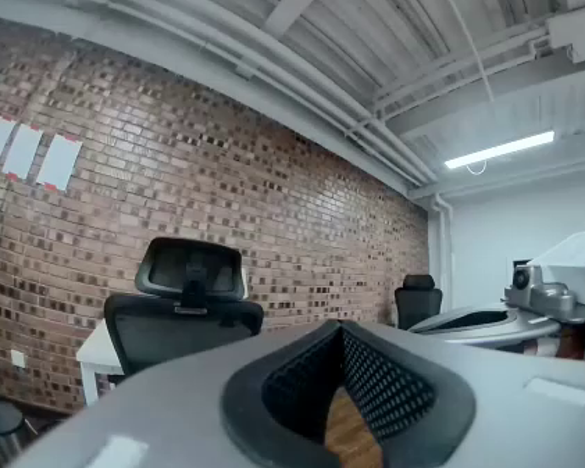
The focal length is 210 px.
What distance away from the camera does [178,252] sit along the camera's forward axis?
2.003 feet

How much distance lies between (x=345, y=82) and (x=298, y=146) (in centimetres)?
81.2

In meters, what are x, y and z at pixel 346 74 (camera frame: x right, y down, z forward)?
(0.440, -1.483, 1.577)

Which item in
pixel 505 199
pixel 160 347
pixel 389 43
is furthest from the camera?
pixel 505 199

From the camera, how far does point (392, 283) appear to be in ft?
7.728

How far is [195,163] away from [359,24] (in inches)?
61.93

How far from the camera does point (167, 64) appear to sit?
118.0 cm

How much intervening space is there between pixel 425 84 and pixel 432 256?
8.637 feet

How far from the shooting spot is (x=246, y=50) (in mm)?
1140

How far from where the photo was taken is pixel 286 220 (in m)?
1.654

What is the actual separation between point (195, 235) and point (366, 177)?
1861 millimetres

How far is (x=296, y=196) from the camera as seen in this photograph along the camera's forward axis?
1725 mm

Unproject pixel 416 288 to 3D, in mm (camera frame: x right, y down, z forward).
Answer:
(1243, 586, 1878)

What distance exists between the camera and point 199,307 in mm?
588

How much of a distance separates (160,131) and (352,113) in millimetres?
1580

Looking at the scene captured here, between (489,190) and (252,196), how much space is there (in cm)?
315.6

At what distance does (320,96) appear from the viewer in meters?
1.459

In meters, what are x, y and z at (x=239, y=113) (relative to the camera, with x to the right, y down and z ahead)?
(-0.441, -0.921, 1.494)

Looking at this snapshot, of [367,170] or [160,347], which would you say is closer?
[160,347]

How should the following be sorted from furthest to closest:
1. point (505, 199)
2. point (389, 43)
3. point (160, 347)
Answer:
point (505, 199)
point (389, 43)
point (160, 347)

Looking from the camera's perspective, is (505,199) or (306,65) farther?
(505,199)

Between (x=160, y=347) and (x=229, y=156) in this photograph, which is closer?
(x=160, y=347)

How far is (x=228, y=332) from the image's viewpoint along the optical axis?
674 millimetres
